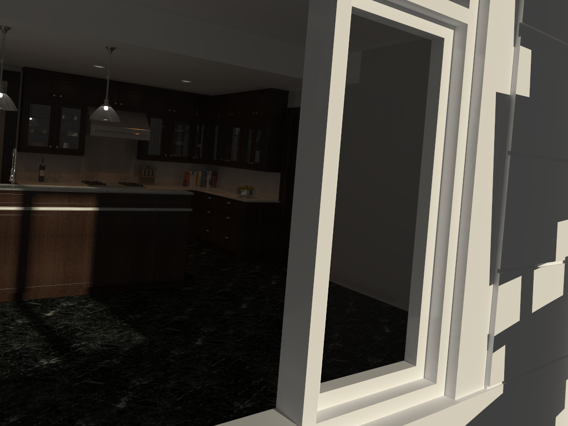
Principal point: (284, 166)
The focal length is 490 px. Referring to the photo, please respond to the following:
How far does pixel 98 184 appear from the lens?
298 inches

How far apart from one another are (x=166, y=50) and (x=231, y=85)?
7.18 feet

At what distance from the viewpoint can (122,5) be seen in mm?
4910

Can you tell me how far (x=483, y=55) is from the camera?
2080 mm

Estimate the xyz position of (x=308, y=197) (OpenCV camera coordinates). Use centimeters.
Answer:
(9, 11, 170)

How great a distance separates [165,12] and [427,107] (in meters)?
3.82

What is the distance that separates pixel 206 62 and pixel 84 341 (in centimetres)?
324

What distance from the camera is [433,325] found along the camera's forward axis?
213 cm

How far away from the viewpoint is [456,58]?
2.11 meters

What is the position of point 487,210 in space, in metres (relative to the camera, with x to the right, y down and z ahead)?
(0.90, 0.19, 2.16)

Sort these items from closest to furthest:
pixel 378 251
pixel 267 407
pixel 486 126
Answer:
pixel 486 126 → pixel 267 407 → pixel 378 251

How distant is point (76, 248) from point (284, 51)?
327cm

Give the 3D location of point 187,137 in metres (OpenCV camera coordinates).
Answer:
(-1.72, -0.51, 8.70)

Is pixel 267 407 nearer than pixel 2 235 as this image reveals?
Yes

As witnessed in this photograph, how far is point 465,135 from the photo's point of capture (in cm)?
211

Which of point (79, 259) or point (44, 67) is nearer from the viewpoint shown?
point (79, 259)

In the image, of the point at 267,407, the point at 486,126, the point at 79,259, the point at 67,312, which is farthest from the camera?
the point at 79,259

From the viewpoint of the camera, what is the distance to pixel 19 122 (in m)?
7.42

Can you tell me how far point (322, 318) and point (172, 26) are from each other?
4279 mm

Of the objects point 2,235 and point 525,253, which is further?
point 2,235

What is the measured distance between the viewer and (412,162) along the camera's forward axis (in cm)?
543

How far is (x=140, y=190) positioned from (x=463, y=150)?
389cm

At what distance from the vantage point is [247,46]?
5.75 meters
